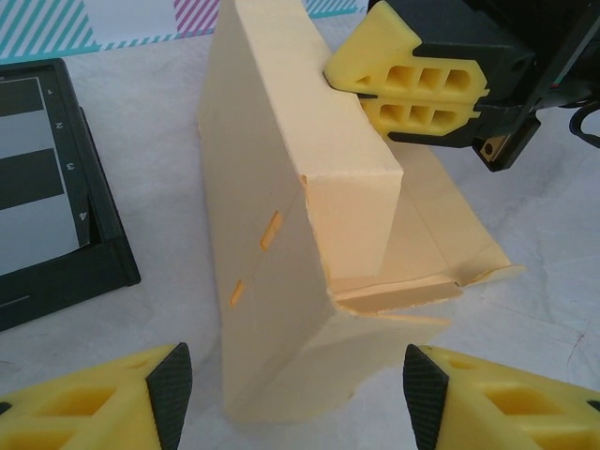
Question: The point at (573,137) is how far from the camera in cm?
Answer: 34.7

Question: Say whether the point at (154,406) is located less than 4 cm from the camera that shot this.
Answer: no

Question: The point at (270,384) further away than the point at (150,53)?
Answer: no

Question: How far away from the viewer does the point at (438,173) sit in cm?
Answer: 27.7

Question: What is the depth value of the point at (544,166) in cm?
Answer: 31.2

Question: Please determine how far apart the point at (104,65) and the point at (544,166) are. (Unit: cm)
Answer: 40.6

